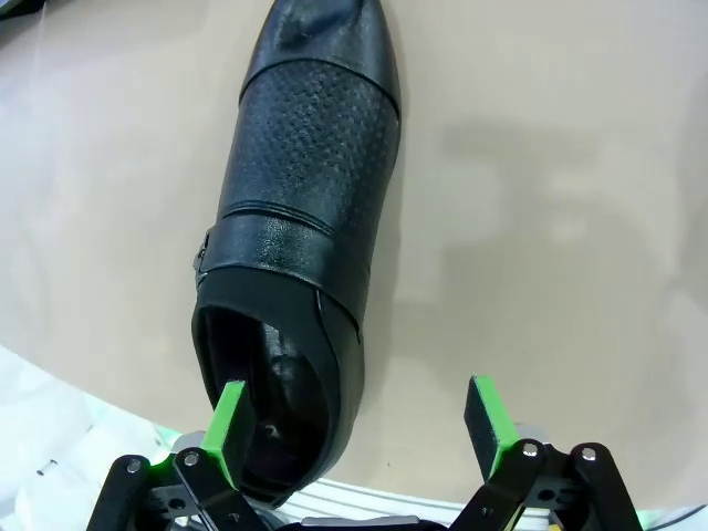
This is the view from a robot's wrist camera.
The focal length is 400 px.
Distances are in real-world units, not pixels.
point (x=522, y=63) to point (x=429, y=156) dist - 7.2 centimeters.
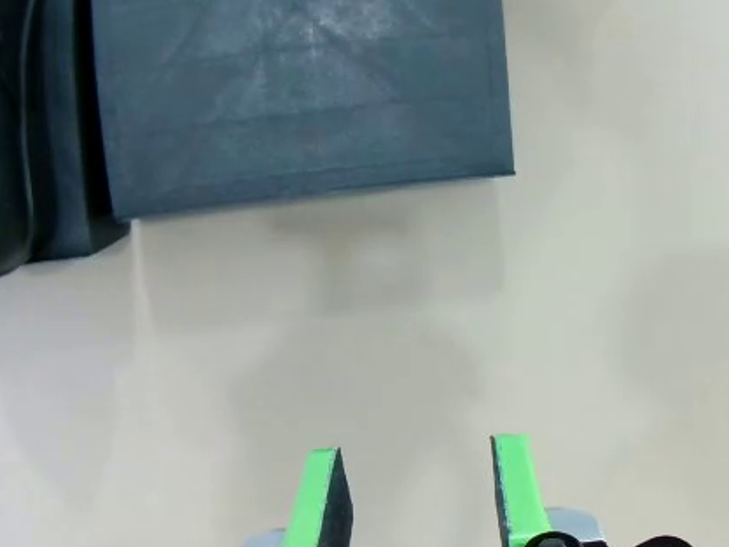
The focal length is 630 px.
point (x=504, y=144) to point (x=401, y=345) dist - 13.7 centimeters.
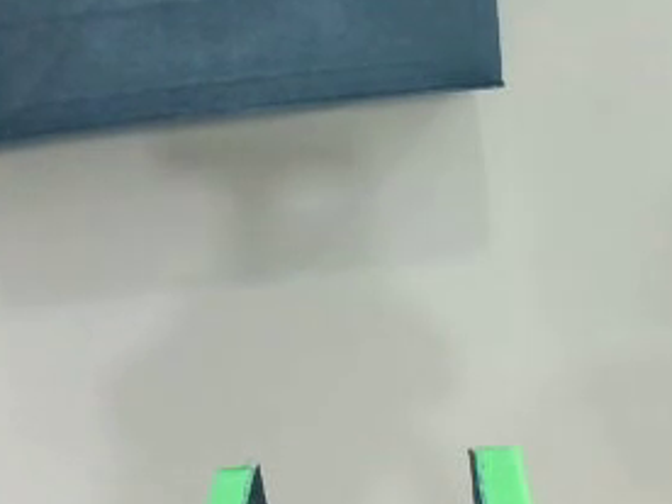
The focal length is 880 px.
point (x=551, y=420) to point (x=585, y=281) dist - 6.6 centimeters.
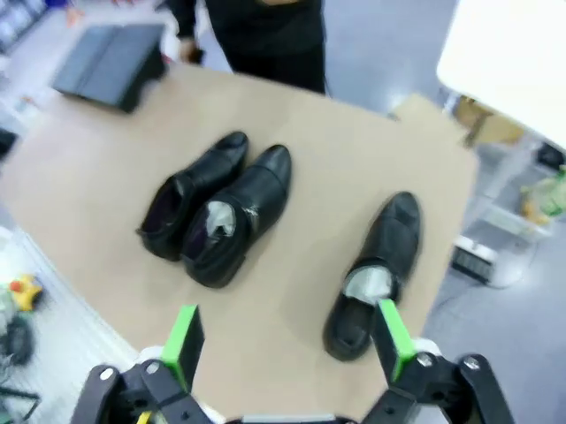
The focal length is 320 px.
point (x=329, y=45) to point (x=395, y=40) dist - 49.7 centimeters.
